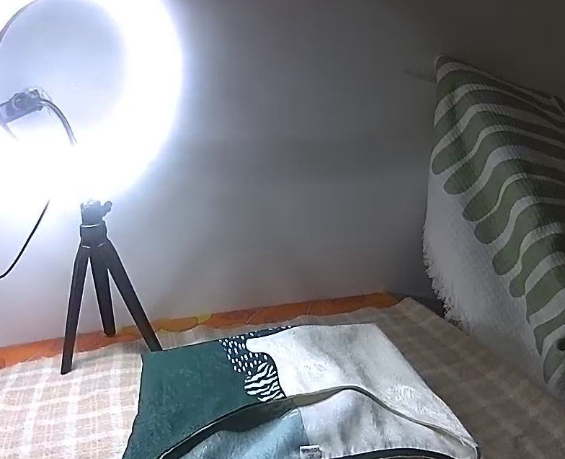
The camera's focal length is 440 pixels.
Q: Checking: how far is the spot at (22, 99) from my camera right now? Answer in a sentence.
A: The distance between the lens and the spot at (22, 99) is 45.3 centimetres.
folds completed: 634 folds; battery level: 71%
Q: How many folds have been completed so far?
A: 634 folds have been completed.
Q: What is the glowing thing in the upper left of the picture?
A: It is a lit ring light.
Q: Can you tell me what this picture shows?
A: A bright ring light on a small black tripod stands on a checked cloth beside a flat green, white and blue fabric item, with a green-and-white striped cushion-like item on the right.
Q: What is the distance between the black tripod at pixel (99, 285) and the folded green-and-white garment at pixel (286, 415), measured point to point? Answer in a sentence.
A: The folded green-and-white garment at pixel (286, 415) lies at a distance from the black tripod at pixel (99, 285) of about 30.9 centimetres.
Q: The spot at (163, 125) or the spot at (277, 284), farther from camera? Answer in a sentence.
A: Measured from the camera, the farther of the spot at (163, 125) and the spot at (277, 284) is the spot at (277, 284).
Q: Need to know the nearer one: the black tripod at pixel (99, 285) or the folded green-and-white garment at pixel (286, 415). Answer in a sentence.
A: Comparing the black tripod at pixel (99, 285) and the folded green-and-white garment at pixel (286, 415), the smaller distance from the camera belongs to the folded green-and-white garment.
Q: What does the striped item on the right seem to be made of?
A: Textured woven fabric
